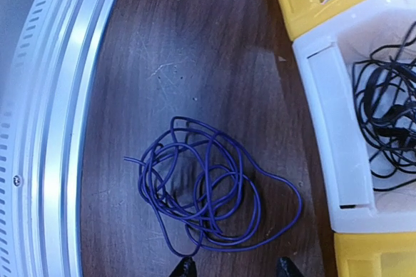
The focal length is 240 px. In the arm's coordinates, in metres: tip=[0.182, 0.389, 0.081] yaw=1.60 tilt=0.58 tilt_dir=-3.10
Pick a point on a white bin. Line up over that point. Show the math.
White bin: pixel (324, 128)
Where the gripper would land: (236, 237)
Offset right in the picture: about 0.051 m
Offset up in the picture: about 0.065 m
Picture right, in the arm's axes = (cos(yaw), sin(yaw)) = (cos(1.60), sin(1.60)) = (-0.029, 1.000)
Picture up, in the arm's axes = (-sin(yaw), cos(yaw)) = (-1.000, -0.029)
Move = offset right * picture right + offset up * picture up = 0.051 * (-0.029, 1.000) + 0.065 * (-1.000, -0.029) = (-0.066, 0.049) m
Goal = tip + move = (0.182, 0.389) + (-0.066, 0.049) = (0.116, 0.438) m
Distance to move = sqrt((-0.066)^2 + 0.049^2) = 0.082 m
Lined up to begin with (within 0.02 m)? 0.082 >= 0.02, so no
